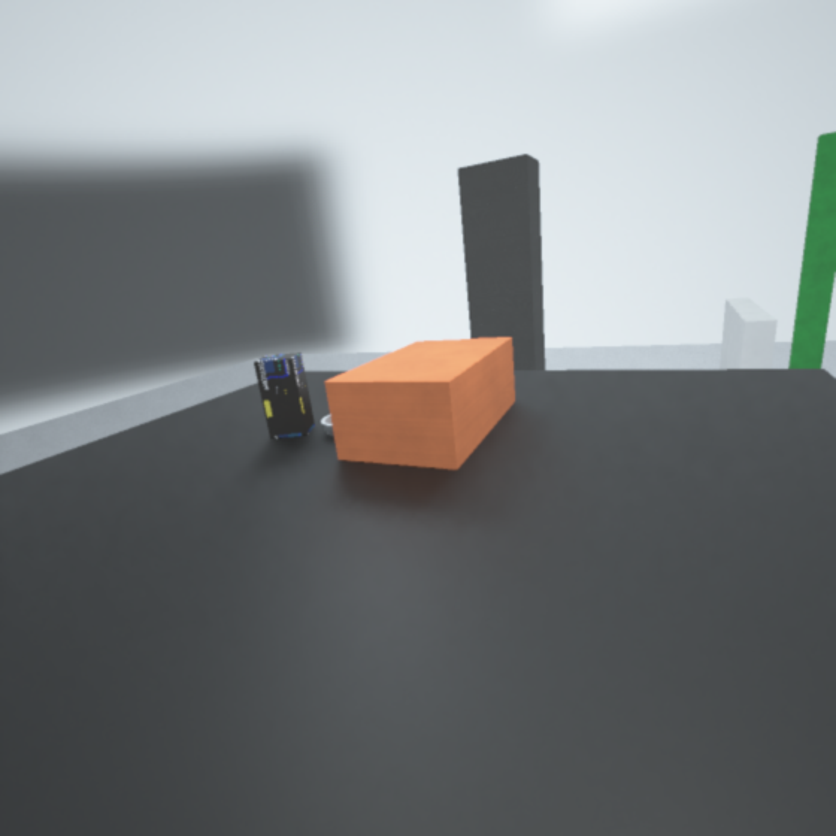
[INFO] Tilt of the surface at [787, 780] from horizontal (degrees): 0
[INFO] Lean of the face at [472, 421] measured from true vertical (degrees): 0
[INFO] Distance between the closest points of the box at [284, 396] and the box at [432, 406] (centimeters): 8.3
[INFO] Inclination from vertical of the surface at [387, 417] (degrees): 0
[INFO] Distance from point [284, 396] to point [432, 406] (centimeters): 21.6
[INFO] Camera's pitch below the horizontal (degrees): 18
